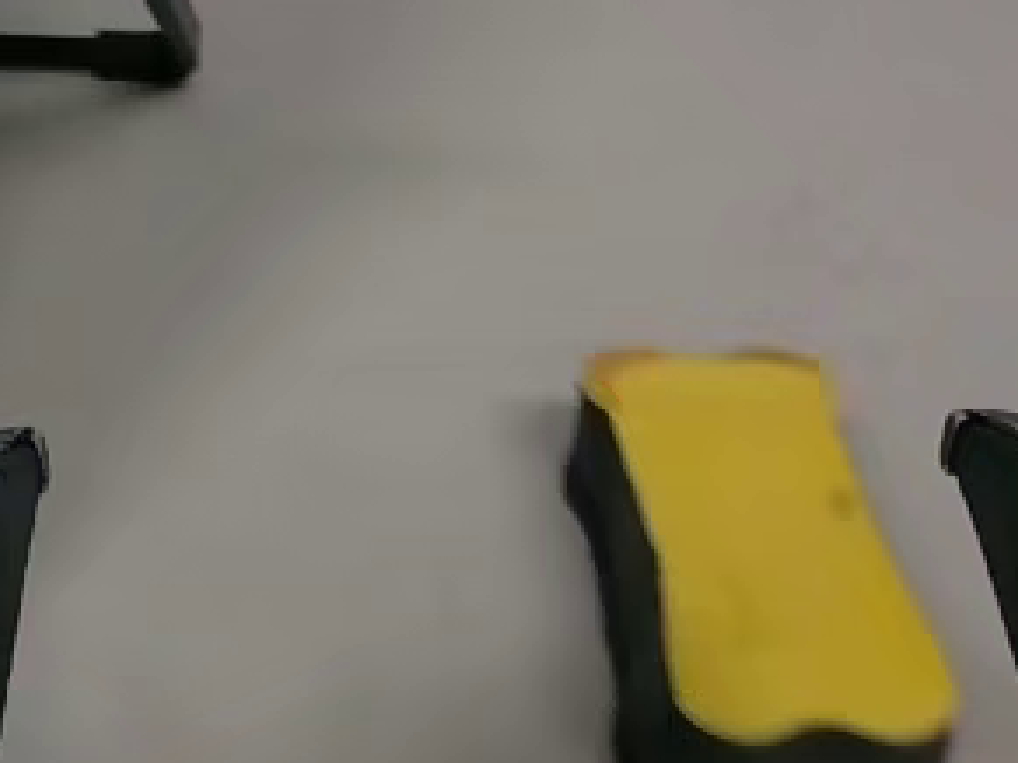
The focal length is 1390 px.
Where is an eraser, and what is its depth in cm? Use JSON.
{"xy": [760, 565], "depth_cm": 18.4}
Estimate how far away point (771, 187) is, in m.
0.285
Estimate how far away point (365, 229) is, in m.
0.263
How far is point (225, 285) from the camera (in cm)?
24.6
